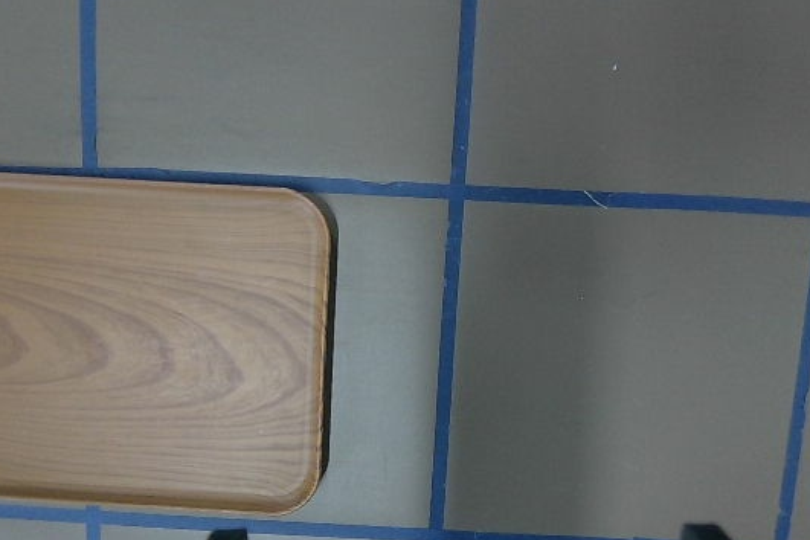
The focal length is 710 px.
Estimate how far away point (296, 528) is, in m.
0.505
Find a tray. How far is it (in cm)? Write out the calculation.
Position in the image: (121, 334)
Opposite edges: (106, 500), (126, 180)
Apparent size = sqrt((126 - 106)^2 + (500 - 180)^2) = 321 px
Real size: about 22.6 cm
Depth = focal length * real size / apparent size = 710 * 22.6 / 321 = 50.0 cm
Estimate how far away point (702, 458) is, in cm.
49.3
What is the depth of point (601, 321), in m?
0.481
